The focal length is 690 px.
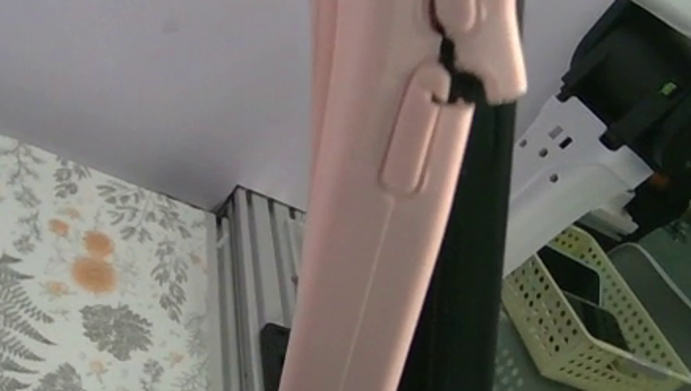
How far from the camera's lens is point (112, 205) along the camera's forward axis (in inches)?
25.72

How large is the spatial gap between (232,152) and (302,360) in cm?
71.6

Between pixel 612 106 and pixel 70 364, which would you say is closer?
pixel 612 106

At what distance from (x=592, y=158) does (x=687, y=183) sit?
5.5 cm

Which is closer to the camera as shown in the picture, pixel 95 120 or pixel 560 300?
pixel 95 120

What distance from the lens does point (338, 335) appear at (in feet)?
0.237

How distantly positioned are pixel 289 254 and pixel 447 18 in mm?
703

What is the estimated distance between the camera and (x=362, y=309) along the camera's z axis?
7.1cm

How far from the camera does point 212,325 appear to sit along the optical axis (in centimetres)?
61.1

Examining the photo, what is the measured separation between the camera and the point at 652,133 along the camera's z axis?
0.407 metres

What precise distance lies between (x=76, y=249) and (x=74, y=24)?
9.06 inches

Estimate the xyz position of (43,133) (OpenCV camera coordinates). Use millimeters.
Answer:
(-328, -68, 708)

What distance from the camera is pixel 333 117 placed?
0.069 meters

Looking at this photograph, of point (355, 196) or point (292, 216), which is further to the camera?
point (292, 216)

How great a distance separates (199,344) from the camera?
584 millimetres

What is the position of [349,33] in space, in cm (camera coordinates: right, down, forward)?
(0.0, -1.6, 6.7)

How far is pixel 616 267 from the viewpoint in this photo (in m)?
1.083
